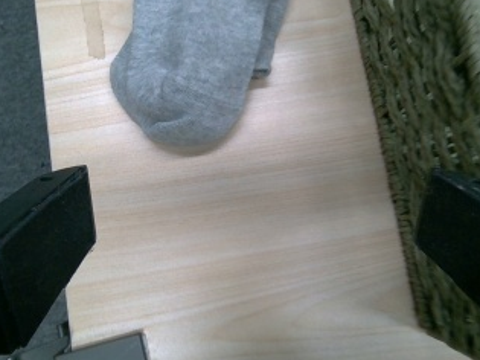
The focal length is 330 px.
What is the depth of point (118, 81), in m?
0.17
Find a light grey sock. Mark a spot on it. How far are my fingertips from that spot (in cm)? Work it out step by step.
Where the fingertips would meet: at (261, 184), depth ≈ 11.2 cm
Light grey sock: at (185, 60), depth ≈ 14.8 cm
Ahead = object depth − fingertip depth = 14.8 − 11.2 = 3.6 cm
Right of the fingertips ≈ -3.1 cm
Down from the fingertips ≈ -5.5 cm
Total distance = √(ahead² + right² + down²) = √(3.6² + (-3.1)² + (-5.5)²) = 7.3 cm
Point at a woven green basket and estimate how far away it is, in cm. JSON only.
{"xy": [445, 128], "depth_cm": 13.0}
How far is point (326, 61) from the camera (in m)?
0.19
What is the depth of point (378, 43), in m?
0.17
